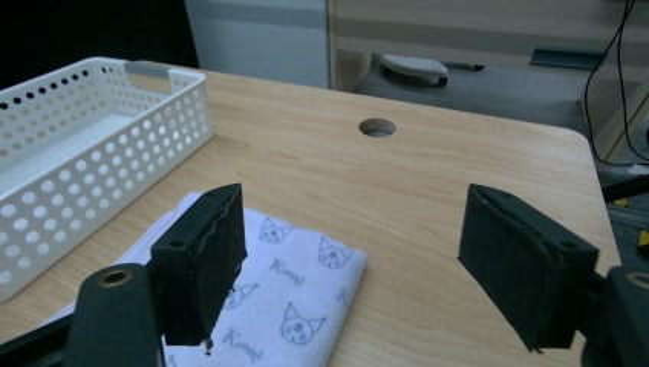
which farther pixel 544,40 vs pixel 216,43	pixel 216,43
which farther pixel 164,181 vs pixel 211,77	pixel 211,77
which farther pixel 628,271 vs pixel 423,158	pixel 423,158
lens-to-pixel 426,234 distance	30 cm
